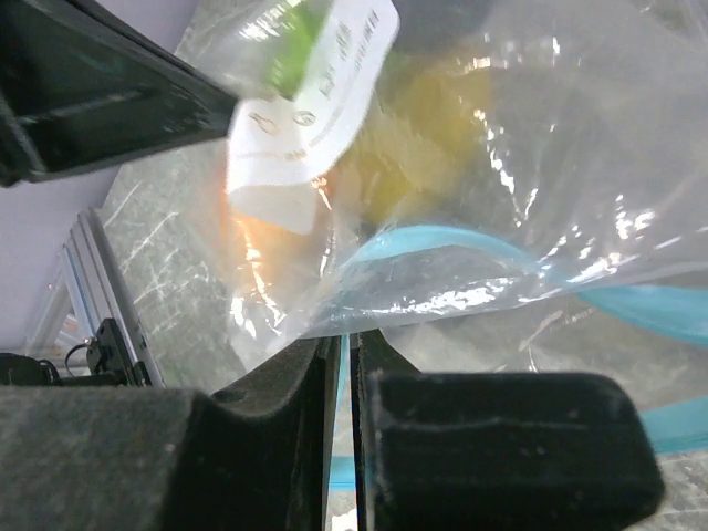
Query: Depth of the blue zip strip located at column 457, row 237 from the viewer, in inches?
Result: That's 9.9in.
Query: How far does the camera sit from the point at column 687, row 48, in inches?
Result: Its depth is about 8.0in.
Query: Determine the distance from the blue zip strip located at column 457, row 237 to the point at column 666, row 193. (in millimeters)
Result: Roughly 102mm.
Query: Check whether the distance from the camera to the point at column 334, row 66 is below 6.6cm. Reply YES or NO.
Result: NO.
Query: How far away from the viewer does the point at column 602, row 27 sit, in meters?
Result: I'd say 0.227m.
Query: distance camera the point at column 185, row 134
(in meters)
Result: I'd say 0.181m.
